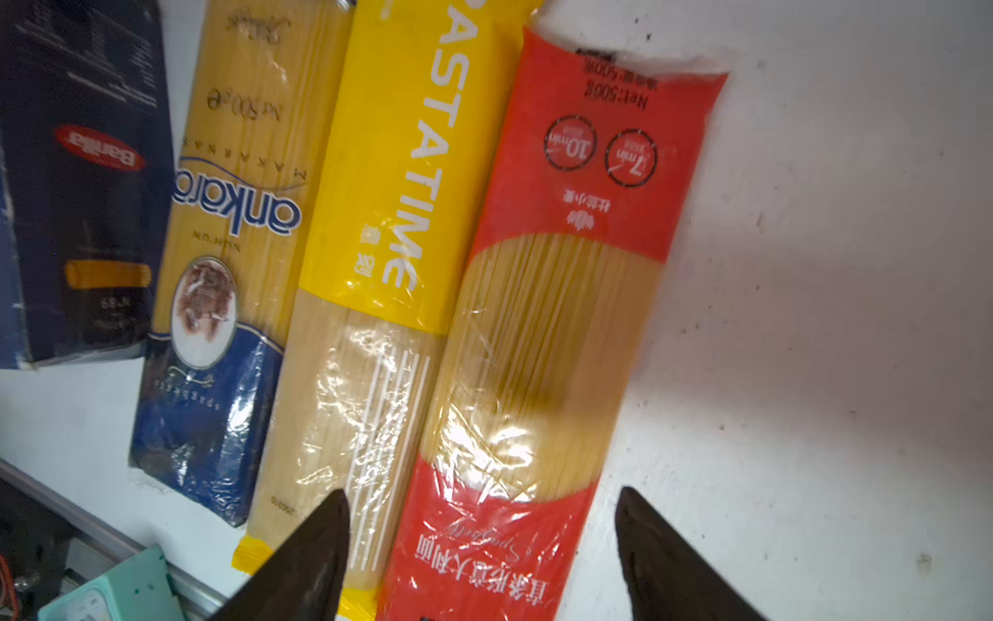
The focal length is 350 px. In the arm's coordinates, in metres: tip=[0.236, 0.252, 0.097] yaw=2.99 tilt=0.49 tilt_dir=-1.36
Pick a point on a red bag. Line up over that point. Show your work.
Red bag: pixel (580, 242)
Going straight down, the gripper lands at: (510, 429)
Gap right in the image: about 0.031 m
Gap up in the image: about 0.078 m
Image right, in the arm's axes = (cos(yaw), sin(yaw)) = (cos(2.99), sin(2.99)) = (-0.989, 0.151)
Image up, in the arm's axes = (-sin(yaw), cos(yaw)) = (-0.151, -0.989)
Move = gap right * image right + gap up * image up = 0.031 * (-0.989, 0.151) + 0.078 * (-0.151, -0.989) = (-0.042, -0.072) m
New position = tip + move = (0.236, 0.252) + (-0.042, -0.072) = (0.194, 0.180) m
Distance to move = sqrt((-0.042)^2 + (-0.072)^2) = 0.083 m
Lined up before moving (within 0.02 m)? 0.083 >= 0.02, so no
